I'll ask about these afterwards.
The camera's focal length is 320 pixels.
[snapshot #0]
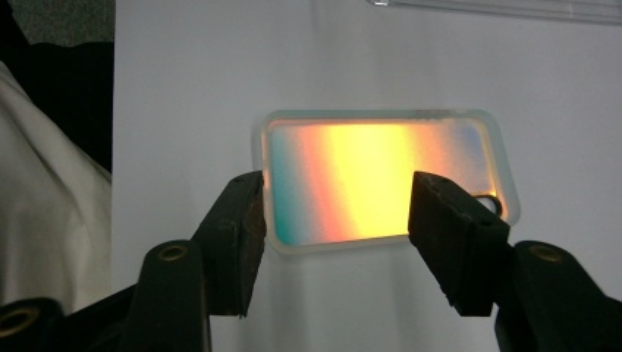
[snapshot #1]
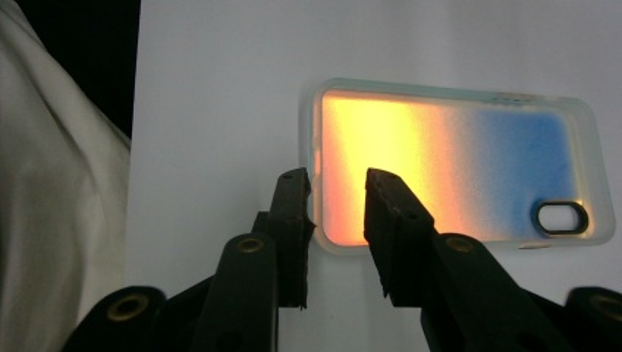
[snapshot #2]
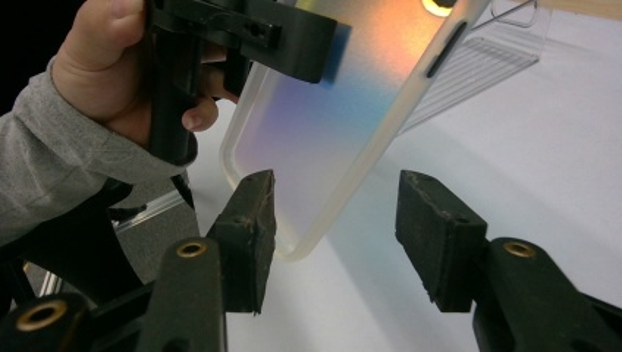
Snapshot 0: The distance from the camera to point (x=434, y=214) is 9 centimeters.
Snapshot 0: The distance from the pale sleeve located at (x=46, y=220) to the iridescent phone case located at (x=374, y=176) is 21 centimeters.
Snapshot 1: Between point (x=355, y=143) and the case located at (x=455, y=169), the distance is 5 centimeters.
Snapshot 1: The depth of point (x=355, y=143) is 14 centimeters.
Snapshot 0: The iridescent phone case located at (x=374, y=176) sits 18 centimeters from the camera.
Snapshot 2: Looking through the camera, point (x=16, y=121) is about 21 centimeters away.
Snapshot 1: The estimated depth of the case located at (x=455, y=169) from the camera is 15 centimeters.
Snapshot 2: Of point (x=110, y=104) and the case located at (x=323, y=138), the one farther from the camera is point (x=110, y=104).
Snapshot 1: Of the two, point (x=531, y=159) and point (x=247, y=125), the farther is point (x=531, y=159).
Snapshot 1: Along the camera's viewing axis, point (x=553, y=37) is 17 centimeters out.
